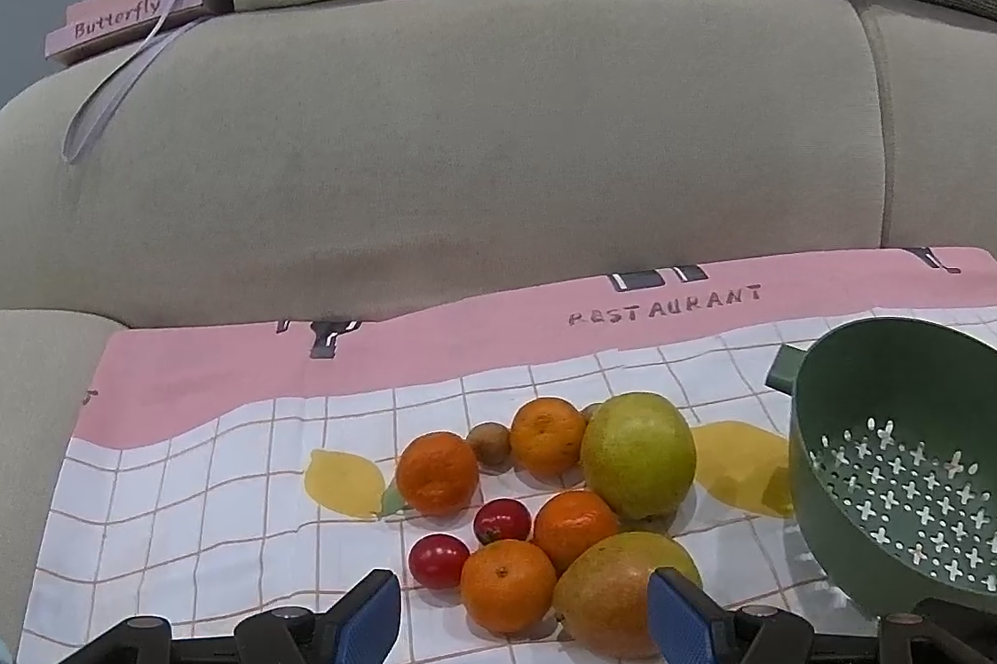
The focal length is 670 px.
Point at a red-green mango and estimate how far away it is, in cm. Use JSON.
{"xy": [613, 596], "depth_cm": 28.3}
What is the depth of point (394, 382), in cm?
47.9
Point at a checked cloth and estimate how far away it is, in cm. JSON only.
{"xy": [209, 543], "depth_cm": 37.9}
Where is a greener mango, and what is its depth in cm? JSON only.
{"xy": [639, 454], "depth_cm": 34.3}
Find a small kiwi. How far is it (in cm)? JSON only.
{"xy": [490, 446], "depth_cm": 39.9}
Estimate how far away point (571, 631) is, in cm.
29.5
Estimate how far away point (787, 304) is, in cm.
51.5
